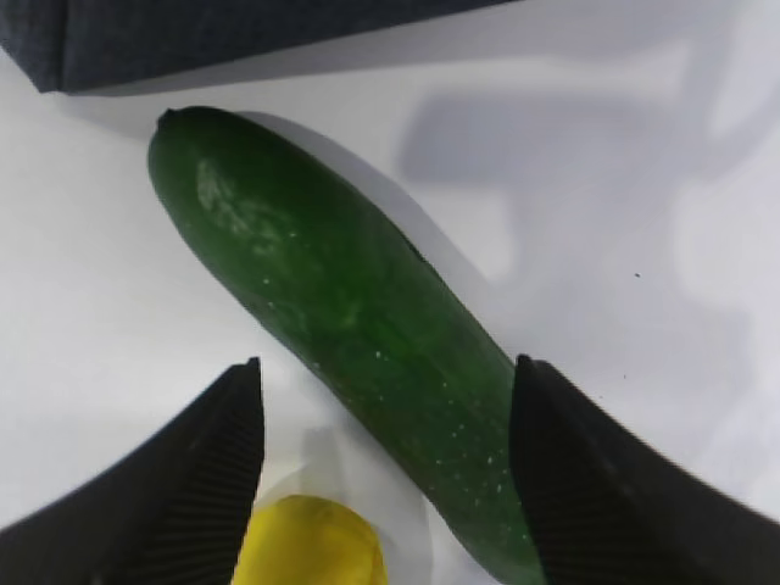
Operator: From the gripper's perspective, how far above or below its aim is the lemon? Use cm. Use signs: + is up.
Robot: -4.3
Operator: How far across, left or right, is the lemon from the jaws? Use cm. Count right as positive.
Robot: -2.0
Operator: For alignment with the cucumber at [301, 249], how much vertical motion in the tool frame does the gripper need? Use cm. Use signs: + is up.
Robot: 2.5
Operator: Forward distance along the approach axis, fingertips to the cucumber? Use cm.
Robot: 1.7
Operator: What's the horizontal offset of the cucumber from the tool tip in this view? Use cm. Use signs: + is right.
Robot: -1.8
